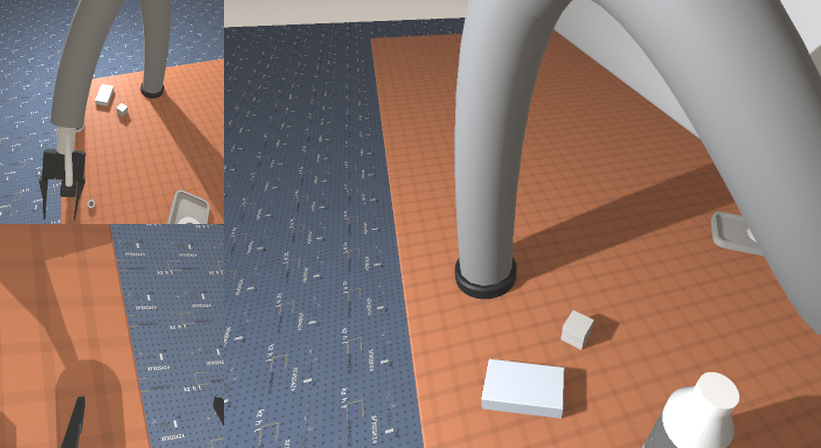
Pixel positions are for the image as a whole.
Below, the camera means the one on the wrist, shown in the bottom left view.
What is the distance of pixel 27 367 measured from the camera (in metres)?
0.168

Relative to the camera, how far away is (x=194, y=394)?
94.5cm

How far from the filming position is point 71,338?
0.181 meters

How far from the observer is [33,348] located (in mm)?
173

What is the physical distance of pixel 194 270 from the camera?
1.132 meters

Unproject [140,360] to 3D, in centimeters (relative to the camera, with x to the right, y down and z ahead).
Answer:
(9.1, 7.8, 94.4)

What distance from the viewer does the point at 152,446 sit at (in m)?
0.852

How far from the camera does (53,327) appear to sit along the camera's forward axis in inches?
7.10

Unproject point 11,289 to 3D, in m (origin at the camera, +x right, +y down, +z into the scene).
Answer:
(-0.062, -0.029, 0.183)

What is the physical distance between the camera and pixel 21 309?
18.0 centimetres

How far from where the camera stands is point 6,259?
19.0 centimetres
